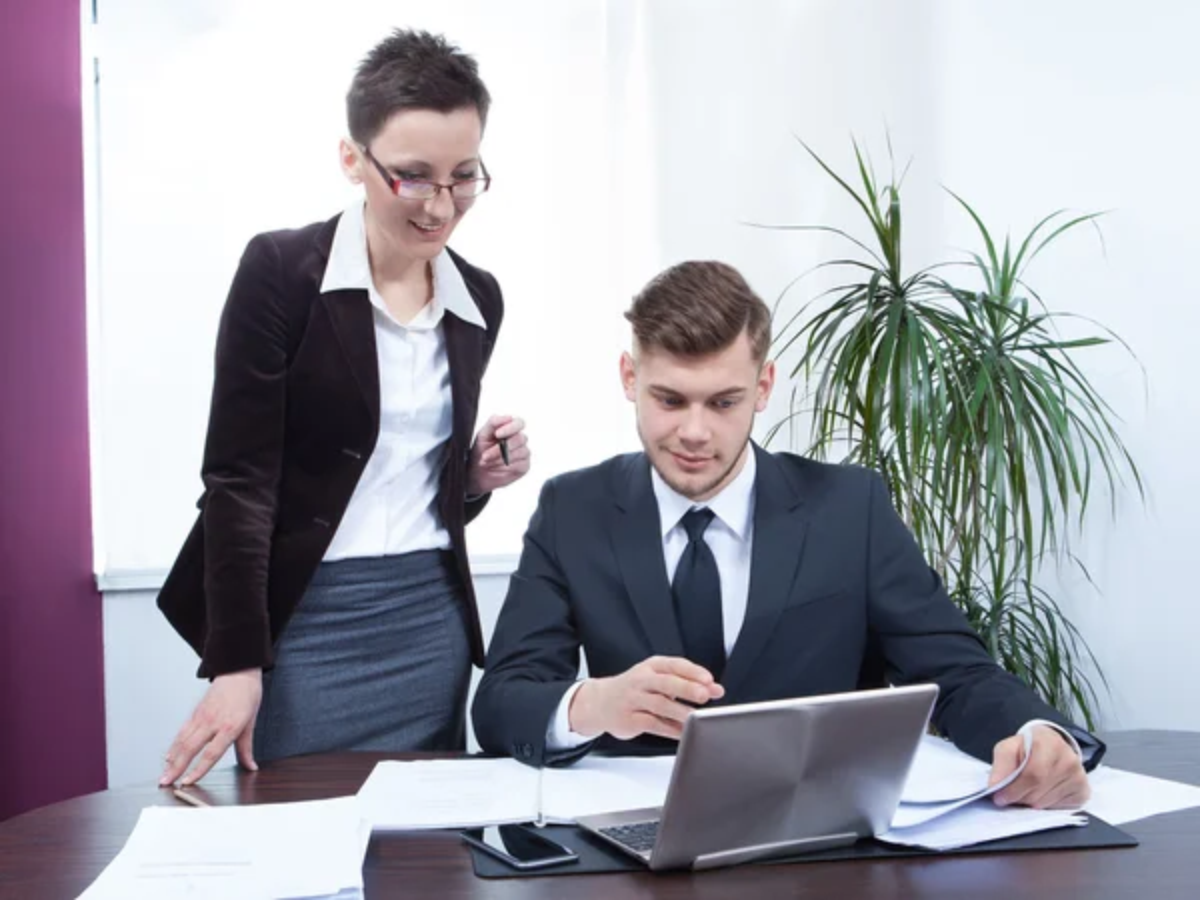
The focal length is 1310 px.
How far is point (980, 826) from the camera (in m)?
1.36
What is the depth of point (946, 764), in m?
1.53
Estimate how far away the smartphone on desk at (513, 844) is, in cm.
130.0
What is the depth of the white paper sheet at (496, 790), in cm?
150.6
